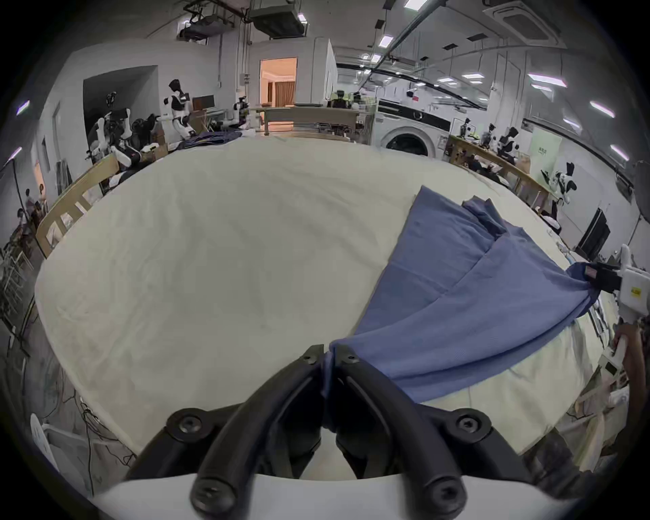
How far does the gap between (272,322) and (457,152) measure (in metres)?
1.758

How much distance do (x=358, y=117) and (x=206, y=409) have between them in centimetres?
166.4

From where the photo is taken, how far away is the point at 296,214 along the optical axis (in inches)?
11.16

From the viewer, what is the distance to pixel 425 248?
0.244m

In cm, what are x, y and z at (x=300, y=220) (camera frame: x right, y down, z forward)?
(-3.6, -5.7, 27.1)

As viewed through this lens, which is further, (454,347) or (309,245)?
(309,245)

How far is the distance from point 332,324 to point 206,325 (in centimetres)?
11.6

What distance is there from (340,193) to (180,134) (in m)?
3.781

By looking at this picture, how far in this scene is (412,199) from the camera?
1.235ft

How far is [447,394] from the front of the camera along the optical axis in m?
0.123

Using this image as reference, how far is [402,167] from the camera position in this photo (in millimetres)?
572

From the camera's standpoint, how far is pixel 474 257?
241mm

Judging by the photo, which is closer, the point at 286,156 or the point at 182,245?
the point at 182,245

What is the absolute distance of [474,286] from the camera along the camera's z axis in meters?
0.197

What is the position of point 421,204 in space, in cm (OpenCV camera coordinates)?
(18.6, -10.8, 33.4)

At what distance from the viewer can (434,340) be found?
0.150 m

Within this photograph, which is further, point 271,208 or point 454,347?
point 271,208

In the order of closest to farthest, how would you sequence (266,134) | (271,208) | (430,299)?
(430,299)
(271,208)
(266,134)

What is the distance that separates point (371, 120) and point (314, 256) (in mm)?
1401

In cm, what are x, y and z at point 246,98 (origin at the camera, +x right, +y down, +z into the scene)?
(-239.2, -494.6, 419.9)

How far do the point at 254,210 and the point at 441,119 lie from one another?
152.6cm

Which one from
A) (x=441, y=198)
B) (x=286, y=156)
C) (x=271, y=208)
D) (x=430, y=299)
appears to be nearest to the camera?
(x=430, y=299)

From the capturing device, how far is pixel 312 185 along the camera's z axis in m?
0.367
